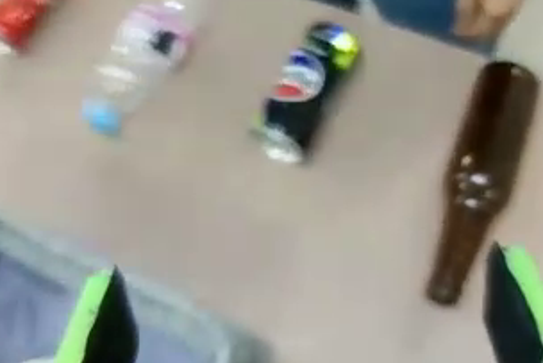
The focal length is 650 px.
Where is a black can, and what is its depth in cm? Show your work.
Location: (320, 65)
Opposite edges: (270, 157), (339, 28)
Span in pixels = sqrt((339 - 270)**2 + (157 - 28)**2) = 146 px
Real span ~ 12.1 cm
Depth = focal length * real span / span in pixels = 650 * 12.1 / 146 = 53.9 cm
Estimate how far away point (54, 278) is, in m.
0.493
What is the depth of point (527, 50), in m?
1.484
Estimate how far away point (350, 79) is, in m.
0.560
